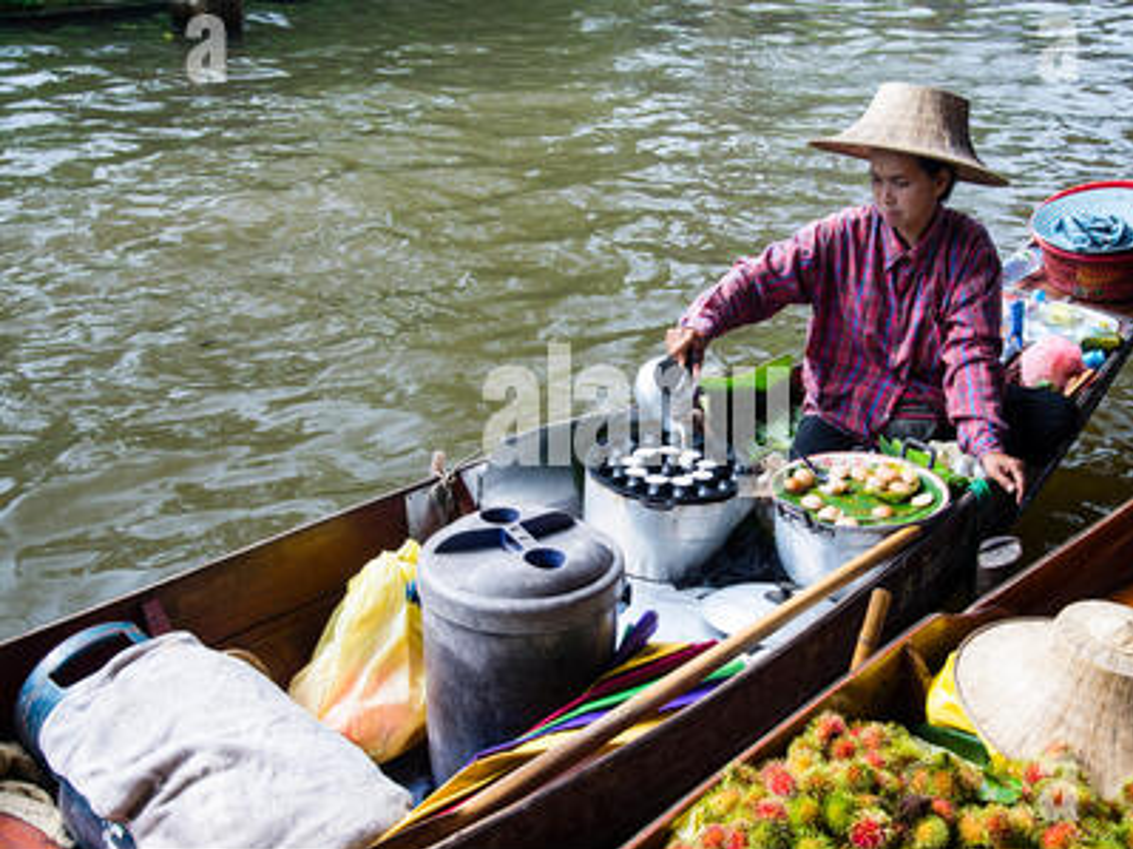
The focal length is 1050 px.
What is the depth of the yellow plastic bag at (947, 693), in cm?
257.1
